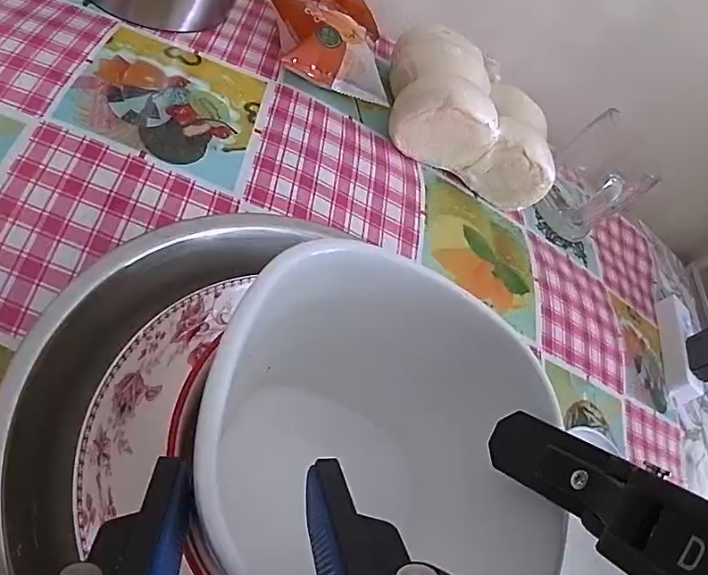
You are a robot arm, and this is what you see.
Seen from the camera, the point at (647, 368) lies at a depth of 19.5 inches.
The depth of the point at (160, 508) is 3.5 inches.
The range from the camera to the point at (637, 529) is 3.6 inches.
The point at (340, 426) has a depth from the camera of 6.8 inches.
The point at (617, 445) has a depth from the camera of 16.1 inches.
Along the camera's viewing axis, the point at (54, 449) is 5.6 inches out.
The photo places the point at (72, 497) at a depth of 5.4 inches.
